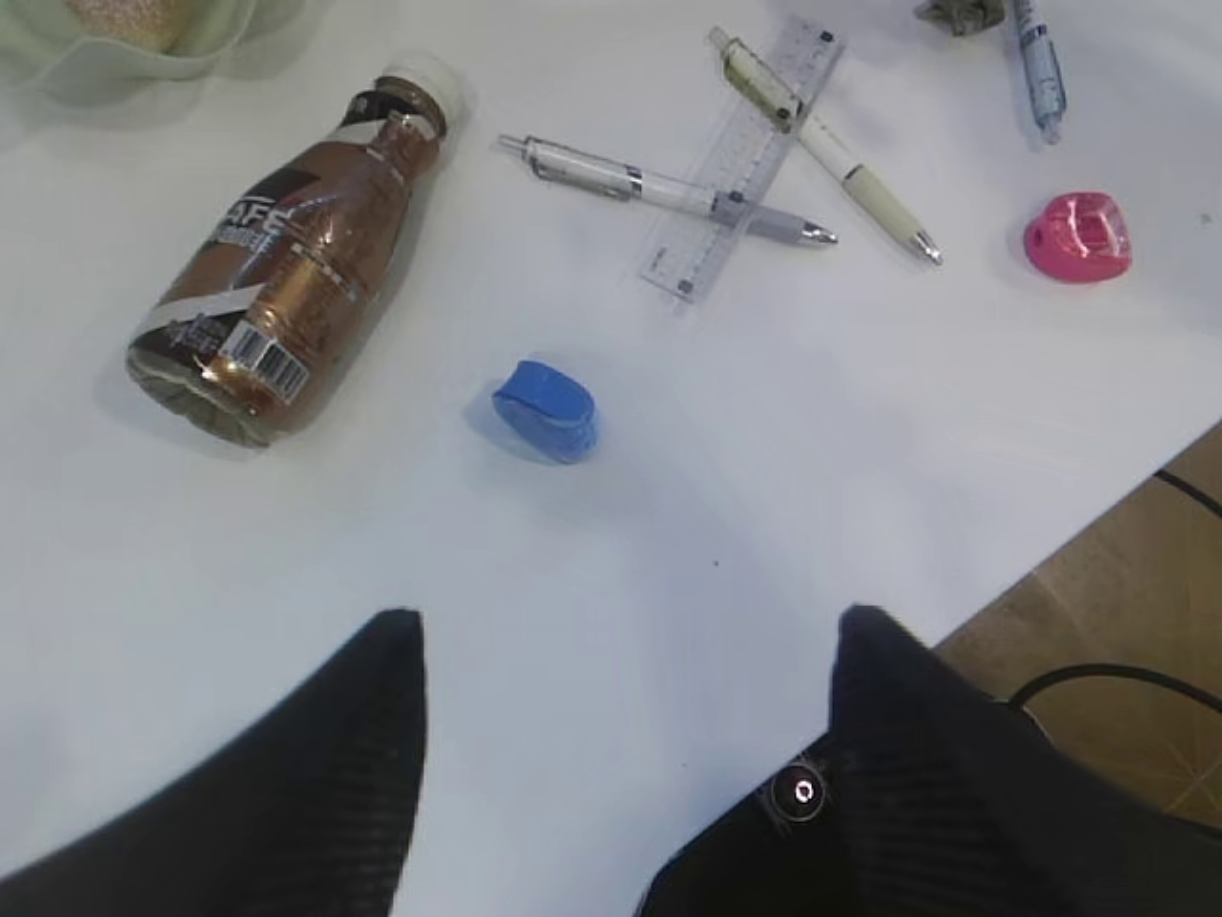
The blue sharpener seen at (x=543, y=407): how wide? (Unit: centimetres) 4.3 cm
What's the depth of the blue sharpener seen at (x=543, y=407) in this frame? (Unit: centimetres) 32.7 cm
